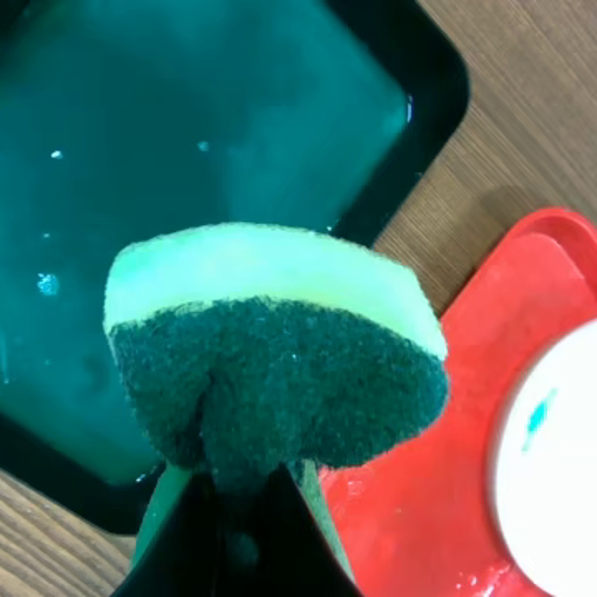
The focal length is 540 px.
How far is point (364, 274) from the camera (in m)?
0.075
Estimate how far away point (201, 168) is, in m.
0.258
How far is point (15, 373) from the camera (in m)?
0.238
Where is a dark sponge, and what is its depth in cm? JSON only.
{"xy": [269, 382], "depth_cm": 7.3}
